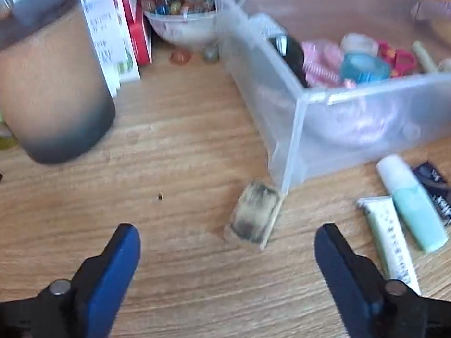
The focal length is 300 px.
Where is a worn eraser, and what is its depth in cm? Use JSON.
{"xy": [256, 209], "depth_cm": 16.4}
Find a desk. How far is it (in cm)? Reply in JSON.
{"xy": [179, 322], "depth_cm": 13.2}
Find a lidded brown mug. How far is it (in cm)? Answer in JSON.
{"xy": [44, 72], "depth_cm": 14.9}
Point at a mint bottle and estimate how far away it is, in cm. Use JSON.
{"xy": [415, 207], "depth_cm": 15.4}
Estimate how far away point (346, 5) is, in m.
0.256
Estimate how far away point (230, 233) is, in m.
0.156
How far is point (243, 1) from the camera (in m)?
0.234
